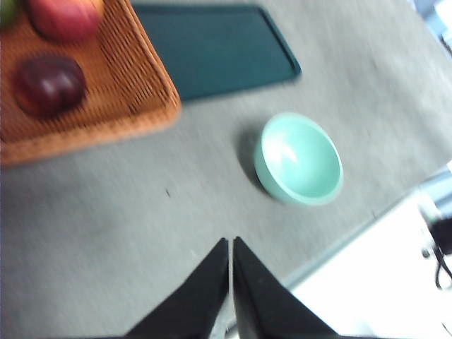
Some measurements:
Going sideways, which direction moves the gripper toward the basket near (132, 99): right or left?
Left.
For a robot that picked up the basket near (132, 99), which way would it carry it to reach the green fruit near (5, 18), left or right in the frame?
Left.
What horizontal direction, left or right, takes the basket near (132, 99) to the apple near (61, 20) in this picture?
Left.
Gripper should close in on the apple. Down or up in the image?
Up.
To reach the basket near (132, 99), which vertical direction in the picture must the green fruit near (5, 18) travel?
Down.
